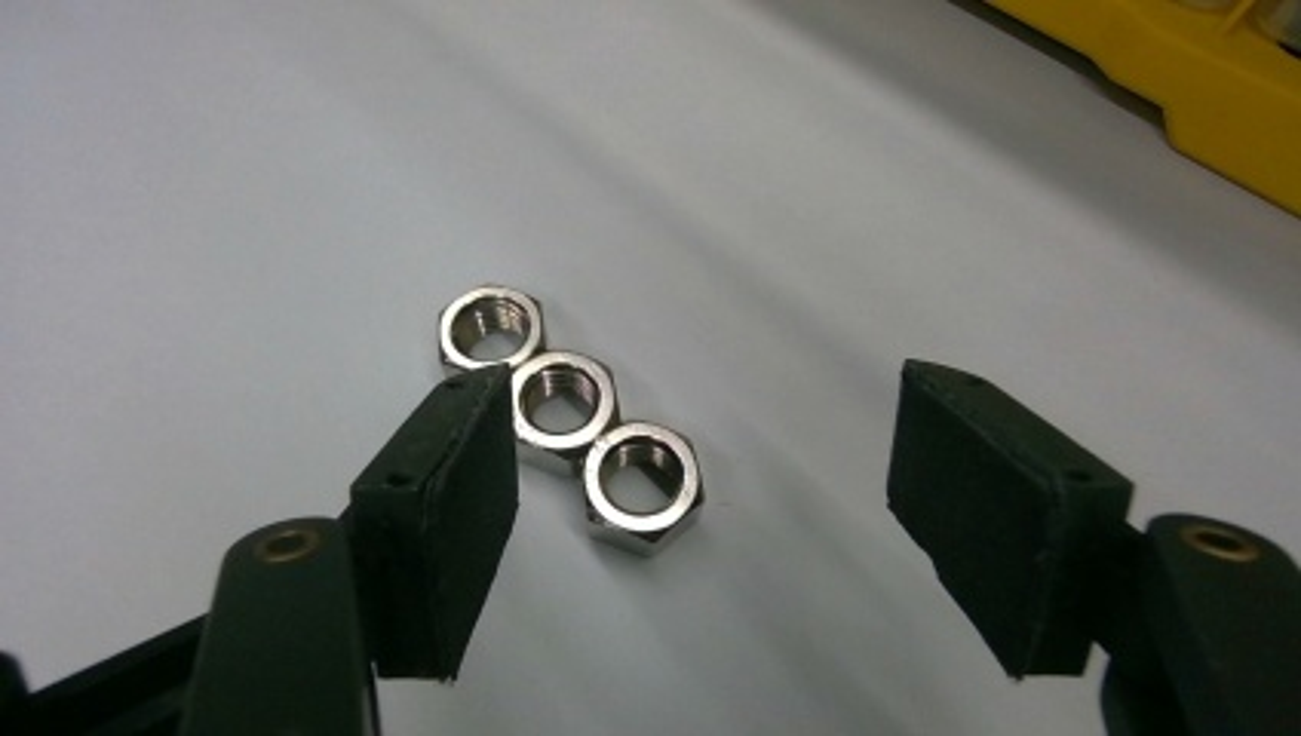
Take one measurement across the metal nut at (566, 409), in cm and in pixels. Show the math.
Real size ≈ 2.3 cm
Edge pixels: (566, 354), (566, 470)
Size in the image = 470 − 354 = 116 px
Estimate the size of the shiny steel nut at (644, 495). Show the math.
Real size ≈ 2.3 cm
Edge pixels: (644, 424), (644, 553)
Size in the image = 553 − 424 = 129 px
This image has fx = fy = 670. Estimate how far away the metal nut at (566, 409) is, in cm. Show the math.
Distance from the camera = focal length × real size / size in the image = 670 × 2.3 / 116 = 13.3 cm
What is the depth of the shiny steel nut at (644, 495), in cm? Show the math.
Distance from the camera = focal length × real size / size in the image = 670 × 2.3 / 129 = 11.9 cm
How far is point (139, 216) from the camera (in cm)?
15.4
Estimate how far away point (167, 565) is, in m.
0.116
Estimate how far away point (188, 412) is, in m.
0.130
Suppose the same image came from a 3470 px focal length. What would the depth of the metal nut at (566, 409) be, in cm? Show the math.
Distance from the camera = focal length × real size / size in the image = 3470 × 2.3 / 116 = 68.8 cm
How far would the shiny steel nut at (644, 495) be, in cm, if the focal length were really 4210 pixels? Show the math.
Distance from the camera = focal length × real size / size in the image = 4210 × 2.3 / 129 = 75.1 cm
